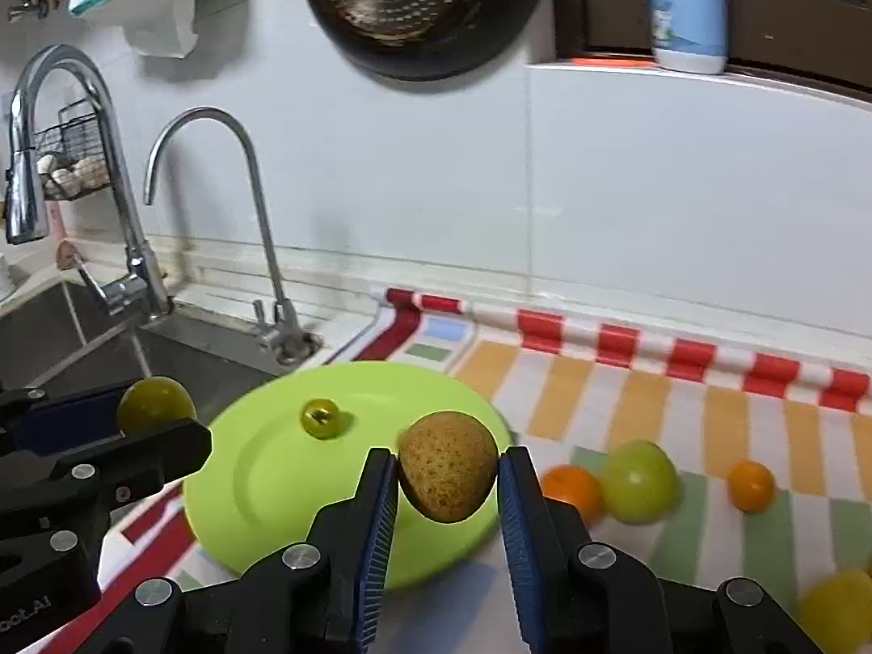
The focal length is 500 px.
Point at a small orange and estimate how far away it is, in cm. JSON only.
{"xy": [751, 485], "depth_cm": 25.8}
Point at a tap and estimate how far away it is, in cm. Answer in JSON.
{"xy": [69, 58], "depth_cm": 36.3}
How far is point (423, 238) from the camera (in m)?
0.48
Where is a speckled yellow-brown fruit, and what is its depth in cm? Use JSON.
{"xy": [446, 449], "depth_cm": 11.3}
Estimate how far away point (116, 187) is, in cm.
51.4
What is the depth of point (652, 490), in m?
0.25
